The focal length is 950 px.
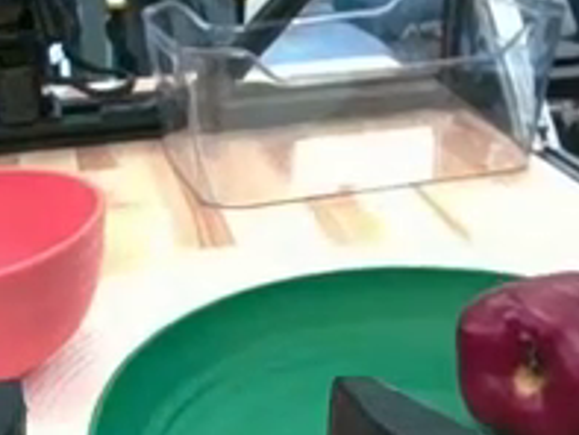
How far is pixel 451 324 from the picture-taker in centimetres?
45.0

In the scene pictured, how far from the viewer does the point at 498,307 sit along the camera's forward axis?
0.377m

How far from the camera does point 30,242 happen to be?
491mm

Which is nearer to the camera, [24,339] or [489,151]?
[24,339]

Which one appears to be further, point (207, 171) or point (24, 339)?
point (207, 171)

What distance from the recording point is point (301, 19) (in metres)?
0.752

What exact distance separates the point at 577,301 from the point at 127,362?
6.67 inches

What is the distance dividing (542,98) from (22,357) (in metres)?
0.469

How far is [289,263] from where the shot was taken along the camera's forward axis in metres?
0.571

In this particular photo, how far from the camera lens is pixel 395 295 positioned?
454 mm

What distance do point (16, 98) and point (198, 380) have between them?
41.6 centimetres

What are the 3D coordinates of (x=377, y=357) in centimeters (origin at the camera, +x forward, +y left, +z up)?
(43.5, -3.6, -6.2)

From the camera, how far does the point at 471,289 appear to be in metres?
0.455

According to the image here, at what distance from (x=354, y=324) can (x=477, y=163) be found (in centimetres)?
28.1

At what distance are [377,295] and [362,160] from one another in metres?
0.221

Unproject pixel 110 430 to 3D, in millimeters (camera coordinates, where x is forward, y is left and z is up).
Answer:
(354, 68, -81)

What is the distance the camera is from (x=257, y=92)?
617 mm

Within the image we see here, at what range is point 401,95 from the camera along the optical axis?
654 mm

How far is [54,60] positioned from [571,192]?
423 millimetres

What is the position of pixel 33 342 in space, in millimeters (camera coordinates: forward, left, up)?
(407, 113, -55)
